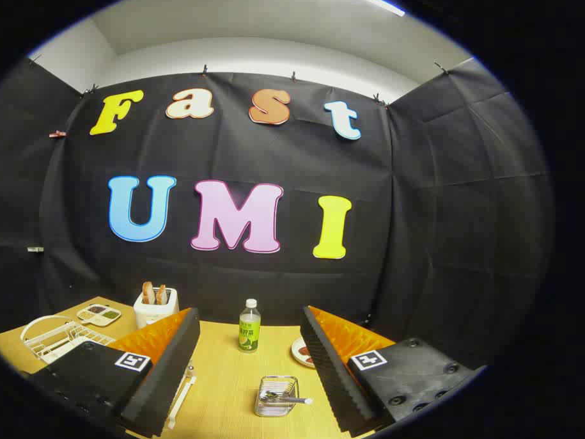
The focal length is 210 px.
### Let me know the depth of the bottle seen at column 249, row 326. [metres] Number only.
0.486

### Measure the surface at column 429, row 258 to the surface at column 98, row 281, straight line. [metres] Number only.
1.481

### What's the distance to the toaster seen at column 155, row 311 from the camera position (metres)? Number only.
0.415

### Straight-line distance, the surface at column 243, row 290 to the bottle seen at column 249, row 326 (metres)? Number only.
0.296

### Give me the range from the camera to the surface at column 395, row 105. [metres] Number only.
0.955

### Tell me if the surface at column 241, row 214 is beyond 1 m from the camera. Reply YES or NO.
NO

